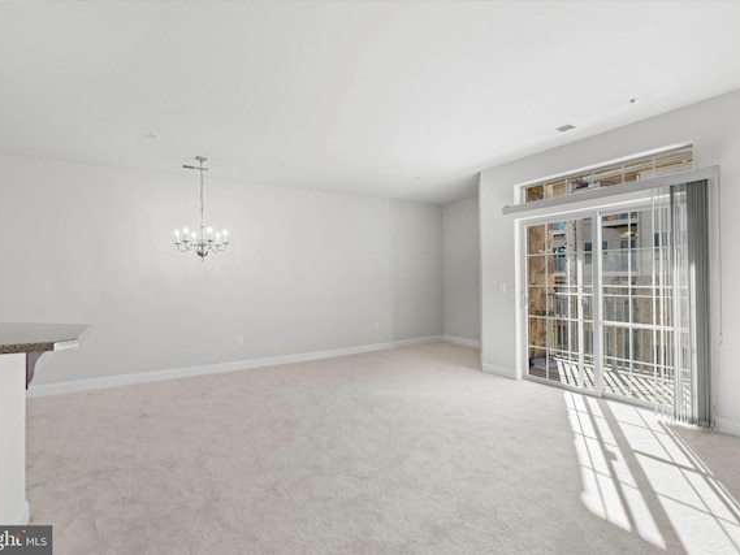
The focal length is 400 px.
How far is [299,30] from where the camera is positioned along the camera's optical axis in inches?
92.8

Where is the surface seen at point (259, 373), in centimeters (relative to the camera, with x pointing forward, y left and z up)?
(554, 154, -134)

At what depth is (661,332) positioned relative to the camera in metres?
3.66

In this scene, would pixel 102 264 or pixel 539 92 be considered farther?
pixel 102 264

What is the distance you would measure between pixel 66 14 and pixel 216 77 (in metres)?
0.88

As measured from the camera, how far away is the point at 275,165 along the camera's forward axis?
5099mm

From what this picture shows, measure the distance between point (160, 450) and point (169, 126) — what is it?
2882mm

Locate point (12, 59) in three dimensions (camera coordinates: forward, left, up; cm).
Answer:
(263, 233, 142)

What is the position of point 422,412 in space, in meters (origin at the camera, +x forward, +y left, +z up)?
(3.85, -0.51, -1.32)

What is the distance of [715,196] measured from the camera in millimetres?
3238

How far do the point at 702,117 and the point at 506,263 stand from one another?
2373 millimetres

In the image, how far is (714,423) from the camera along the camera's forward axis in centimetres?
327

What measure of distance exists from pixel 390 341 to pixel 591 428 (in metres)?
4.17

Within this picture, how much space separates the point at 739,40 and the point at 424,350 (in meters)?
5.52

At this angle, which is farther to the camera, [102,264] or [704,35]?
[102,264]

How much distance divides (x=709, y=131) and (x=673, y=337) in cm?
179

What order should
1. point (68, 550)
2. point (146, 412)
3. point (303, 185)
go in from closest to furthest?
point (68, 550) → point (146, 412) → point (303, 185)

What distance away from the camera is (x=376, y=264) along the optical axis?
23.4ft

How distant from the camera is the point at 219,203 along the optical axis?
18.8ft

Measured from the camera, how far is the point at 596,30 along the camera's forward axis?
234 cm

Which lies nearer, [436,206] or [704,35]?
[704,35]

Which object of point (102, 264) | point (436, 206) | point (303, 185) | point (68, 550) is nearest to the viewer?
point (68, 550)

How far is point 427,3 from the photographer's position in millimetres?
2110
